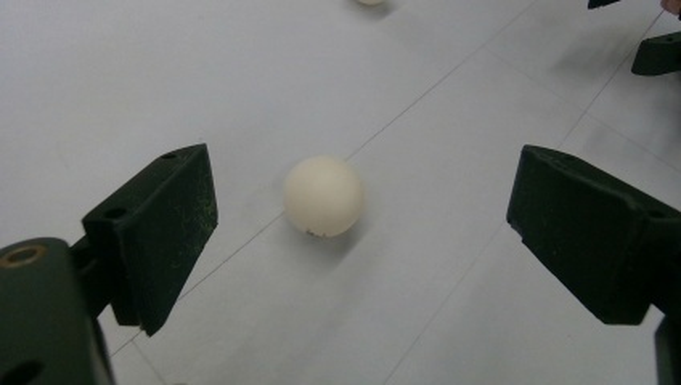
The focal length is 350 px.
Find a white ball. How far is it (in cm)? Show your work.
Location: (322, 188)
Edges: (324, 156), (324, 236)
Size in pixels = 236 − 156 = 80 px
Actual size ≈ 3.8 cm
Distance from the camera = focal length × actual size ÷ size in pixels = 350 × 3.8 ÷ 80 = 16.6 cm
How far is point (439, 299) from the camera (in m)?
0.172
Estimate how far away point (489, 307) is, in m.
0.173
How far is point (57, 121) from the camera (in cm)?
19.6
